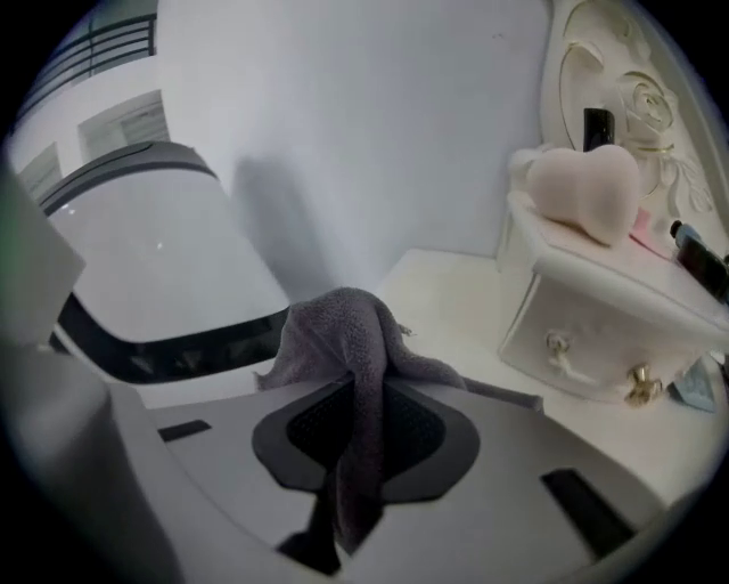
how far away is the tabletop seen at (457, 297) from the camera in this shot
Don't use digits. sixteen centimetres
How far apart, point to point, are the surface at (303, 203) and the surface at (253, 276)? Don't use digits. sixteen centimetres
Which object, the surface at (239, 208) or the cloth seen at (343, 330), has more distance to the camera? the surface at (239, 208)
Compute the depth of the surface at (253, 276) in camera coordinates. Don't use digits. twenty-seven centimetres
the camera and the surface at (434, 382) more than 20 centimetres apart? no
The surface at (303, 203) — depth? Don't use digits. thirty centimetres
